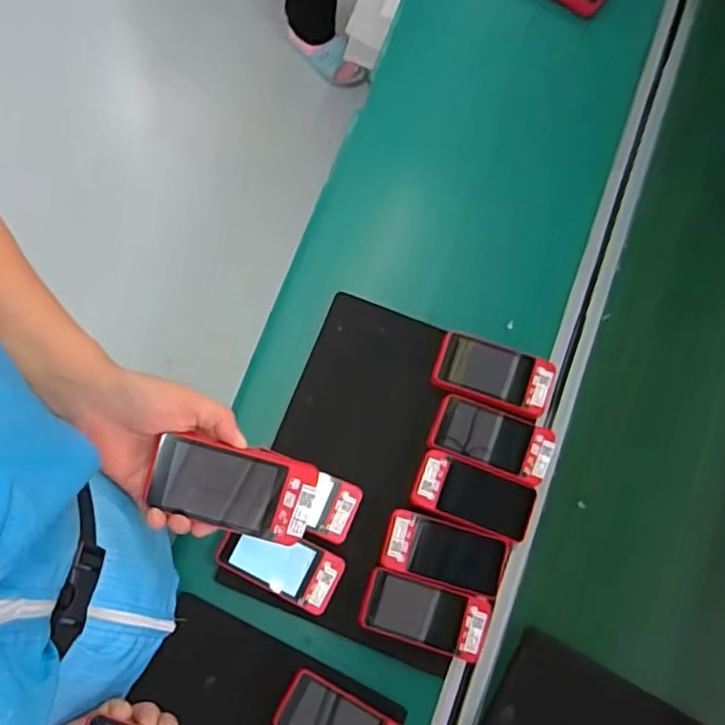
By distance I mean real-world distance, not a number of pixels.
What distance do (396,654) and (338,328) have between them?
35.0 cm

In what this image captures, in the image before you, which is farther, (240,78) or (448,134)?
(240,78)

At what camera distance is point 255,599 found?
1.933 ft

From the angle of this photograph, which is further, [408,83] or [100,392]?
[408,83]

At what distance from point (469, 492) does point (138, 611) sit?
36.4 cm

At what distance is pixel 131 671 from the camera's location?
0.398 m

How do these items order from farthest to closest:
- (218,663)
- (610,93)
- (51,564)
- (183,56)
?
(183,56)
(610,93)
(218,663)
(51,564)

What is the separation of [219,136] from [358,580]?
162.9cm

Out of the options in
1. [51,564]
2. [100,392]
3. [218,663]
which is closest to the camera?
[51,564]

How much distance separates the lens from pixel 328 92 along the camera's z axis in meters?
1.768

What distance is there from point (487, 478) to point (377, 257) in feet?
1.411

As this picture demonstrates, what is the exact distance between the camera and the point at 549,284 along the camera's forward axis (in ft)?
3.115

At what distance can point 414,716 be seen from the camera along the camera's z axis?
58.5 cm

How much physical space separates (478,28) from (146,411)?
73.1cm

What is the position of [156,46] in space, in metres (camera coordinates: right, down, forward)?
(-0.604, -0.871, 1.841)

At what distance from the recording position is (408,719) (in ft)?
1.904

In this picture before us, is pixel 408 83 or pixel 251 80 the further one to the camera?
pixel 251 80

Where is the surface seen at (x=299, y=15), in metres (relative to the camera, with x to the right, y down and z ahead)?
(-0.189, -0.857, 1.743)

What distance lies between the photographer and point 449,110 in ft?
3.024

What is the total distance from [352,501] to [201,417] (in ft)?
0.816

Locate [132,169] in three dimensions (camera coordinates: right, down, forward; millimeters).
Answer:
(-730, -583, 1938)

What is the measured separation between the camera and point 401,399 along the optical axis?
67.6cm

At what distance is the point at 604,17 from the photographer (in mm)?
921
